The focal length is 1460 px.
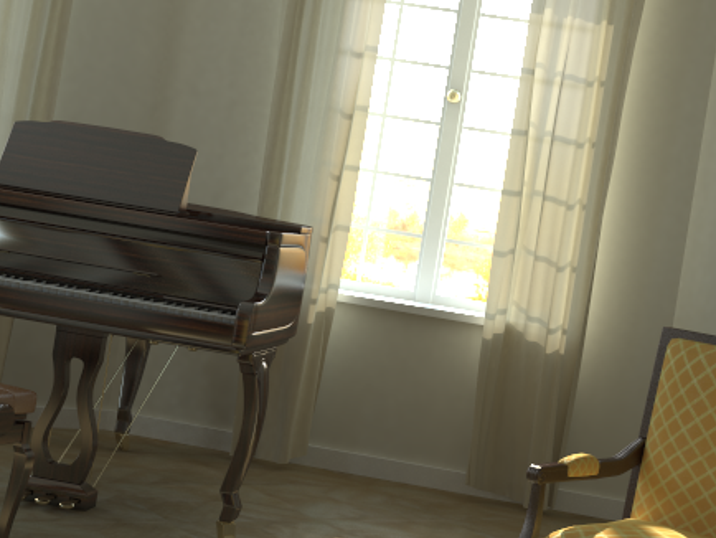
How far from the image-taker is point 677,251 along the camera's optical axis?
22.6 feet

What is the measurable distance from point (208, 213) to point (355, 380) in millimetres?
1864

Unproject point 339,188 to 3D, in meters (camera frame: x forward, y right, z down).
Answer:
(6.93, -0.09, -0.38)

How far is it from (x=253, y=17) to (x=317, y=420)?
2010 millimetres

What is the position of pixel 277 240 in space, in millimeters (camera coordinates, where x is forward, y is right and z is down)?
(5245, -281, -104)

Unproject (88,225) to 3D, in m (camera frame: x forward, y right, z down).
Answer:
(5.38, -0.97, -0.16)

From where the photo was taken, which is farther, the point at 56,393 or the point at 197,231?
the point at 56,393

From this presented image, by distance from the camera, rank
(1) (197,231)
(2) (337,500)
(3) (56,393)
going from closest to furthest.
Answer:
1. (1) (197,231)
2. (3) (56,393)
3. (2) (337,500)

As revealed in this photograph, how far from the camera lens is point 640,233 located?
273 inches

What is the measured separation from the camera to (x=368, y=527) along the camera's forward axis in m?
6.05

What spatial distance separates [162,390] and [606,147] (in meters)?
2.50

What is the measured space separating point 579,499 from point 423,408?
871 mm

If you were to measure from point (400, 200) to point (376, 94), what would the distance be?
554mm

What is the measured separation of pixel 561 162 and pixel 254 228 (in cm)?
191

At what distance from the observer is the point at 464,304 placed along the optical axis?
7392 millimetres

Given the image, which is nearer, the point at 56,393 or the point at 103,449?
the point at 56,393

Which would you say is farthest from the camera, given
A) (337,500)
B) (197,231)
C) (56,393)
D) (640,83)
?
(640,83)

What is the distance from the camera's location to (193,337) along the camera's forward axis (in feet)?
16.7

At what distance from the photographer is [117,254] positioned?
538 cm

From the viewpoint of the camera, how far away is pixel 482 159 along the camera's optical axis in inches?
291

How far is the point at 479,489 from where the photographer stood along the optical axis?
6.97m

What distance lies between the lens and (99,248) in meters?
5.39

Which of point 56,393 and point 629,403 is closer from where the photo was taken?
point 56,393
